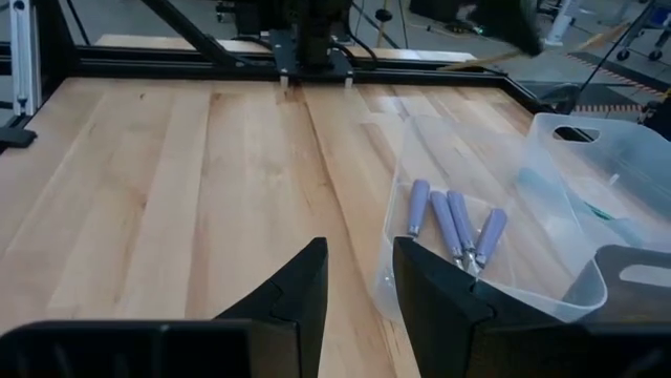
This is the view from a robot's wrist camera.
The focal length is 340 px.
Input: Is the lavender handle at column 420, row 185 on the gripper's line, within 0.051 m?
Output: No.
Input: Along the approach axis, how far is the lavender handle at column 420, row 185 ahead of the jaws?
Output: Approximately 256 mm.
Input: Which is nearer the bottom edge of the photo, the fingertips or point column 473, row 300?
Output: Point column 473, row 300.
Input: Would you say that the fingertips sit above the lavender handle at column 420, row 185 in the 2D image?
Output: No.
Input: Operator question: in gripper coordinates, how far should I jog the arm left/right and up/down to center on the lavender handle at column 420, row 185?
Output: Right: 85 mm / down: 70 mm.
